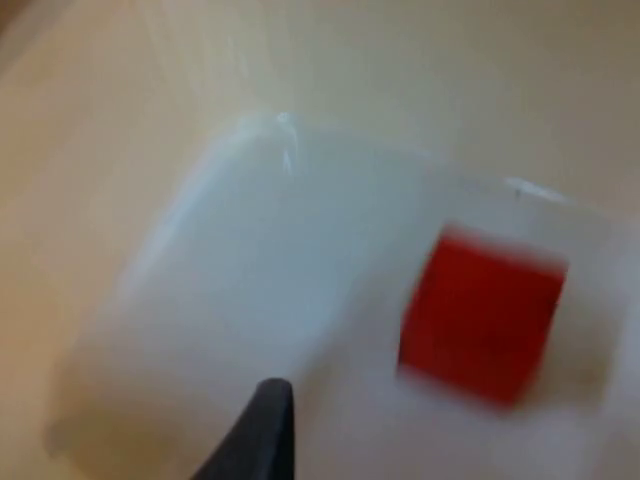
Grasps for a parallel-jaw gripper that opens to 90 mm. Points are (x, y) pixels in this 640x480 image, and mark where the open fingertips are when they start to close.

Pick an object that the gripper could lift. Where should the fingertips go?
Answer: [[385, 300], [560, 359]]

